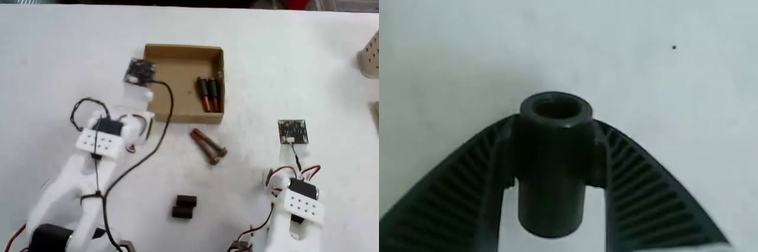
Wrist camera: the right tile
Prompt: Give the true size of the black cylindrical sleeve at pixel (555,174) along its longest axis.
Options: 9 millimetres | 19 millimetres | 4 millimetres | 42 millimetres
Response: 42 millimetres

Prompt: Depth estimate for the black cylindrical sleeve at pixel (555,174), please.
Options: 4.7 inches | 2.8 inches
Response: 4.7 inches

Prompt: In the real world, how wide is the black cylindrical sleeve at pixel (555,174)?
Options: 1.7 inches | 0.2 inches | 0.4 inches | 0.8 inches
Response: 0.8 inches

